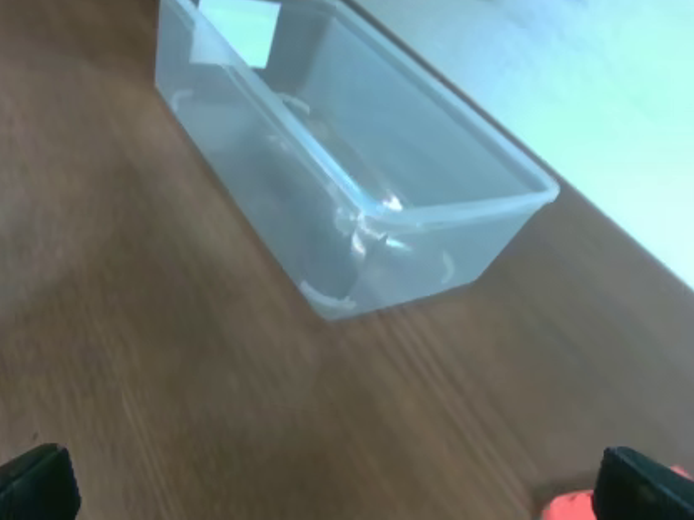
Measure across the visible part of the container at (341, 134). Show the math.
Real size ≈ 33.0 cm
Edges: (159, 10), (475, 279)
Apparent size = √((475 - 159)² + (279 - 10)²) = 415 px
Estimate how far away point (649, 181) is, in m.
0.612
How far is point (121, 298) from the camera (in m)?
0.306
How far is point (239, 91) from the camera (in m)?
0.358
